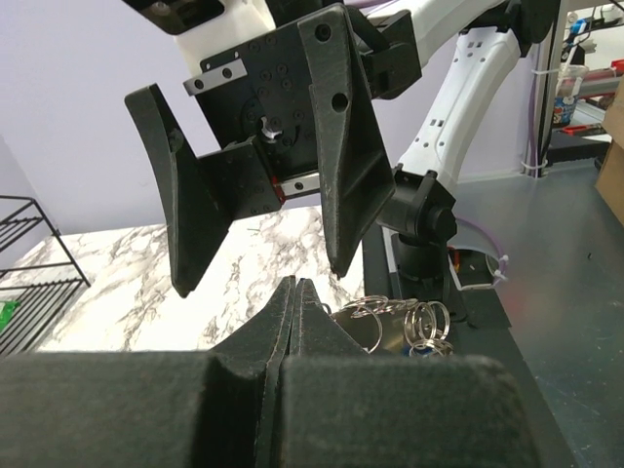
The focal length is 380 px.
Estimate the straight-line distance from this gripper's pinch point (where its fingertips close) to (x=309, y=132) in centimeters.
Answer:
11.4

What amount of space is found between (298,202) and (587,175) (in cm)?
53.4

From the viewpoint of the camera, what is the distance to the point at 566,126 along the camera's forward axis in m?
0.851

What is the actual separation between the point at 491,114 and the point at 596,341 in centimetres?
44.1

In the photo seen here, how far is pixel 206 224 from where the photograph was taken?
23.5cm

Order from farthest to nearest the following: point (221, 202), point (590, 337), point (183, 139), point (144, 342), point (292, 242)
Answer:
1. point (292, 242)
2. point (144, 342)
3. point (590, 337)
4. point (221, 202)
5. point (183, 139)

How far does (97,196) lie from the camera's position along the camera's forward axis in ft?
2.752

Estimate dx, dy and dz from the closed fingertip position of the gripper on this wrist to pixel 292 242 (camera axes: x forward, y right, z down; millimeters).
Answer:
(509, -31, -12)

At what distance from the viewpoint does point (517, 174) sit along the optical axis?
2.382ft

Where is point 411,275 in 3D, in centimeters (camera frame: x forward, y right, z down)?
(50.4, 12.8, 4.9)

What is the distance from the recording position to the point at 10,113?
0.749 m

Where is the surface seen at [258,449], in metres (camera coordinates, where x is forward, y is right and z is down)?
(0.064, -0.009, 0.036)

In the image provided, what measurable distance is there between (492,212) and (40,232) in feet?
3.071

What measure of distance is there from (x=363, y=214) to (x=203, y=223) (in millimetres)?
98

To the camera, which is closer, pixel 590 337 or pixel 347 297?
pixel 590 337

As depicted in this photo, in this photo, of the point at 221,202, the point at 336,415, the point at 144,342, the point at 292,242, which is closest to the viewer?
the point at 336,415

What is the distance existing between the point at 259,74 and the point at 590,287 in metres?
0.464

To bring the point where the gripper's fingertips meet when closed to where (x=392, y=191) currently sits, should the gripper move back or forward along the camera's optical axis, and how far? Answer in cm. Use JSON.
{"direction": "forward", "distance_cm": 7.1}

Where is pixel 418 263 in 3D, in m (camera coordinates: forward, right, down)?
(0.488, 0.133, 0.032)

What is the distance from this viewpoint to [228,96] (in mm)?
225

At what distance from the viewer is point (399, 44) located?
30.5cm

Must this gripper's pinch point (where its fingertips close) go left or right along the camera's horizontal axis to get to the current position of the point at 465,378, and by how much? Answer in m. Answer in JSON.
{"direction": "right", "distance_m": 0.019}

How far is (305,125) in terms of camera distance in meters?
0.224

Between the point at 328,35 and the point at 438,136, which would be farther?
the point at 438,136

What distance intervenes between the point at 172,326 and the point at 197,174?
356mm

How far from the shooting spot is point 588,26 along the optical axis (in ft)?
3.171

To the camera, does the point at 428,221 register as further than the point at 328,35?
Yes
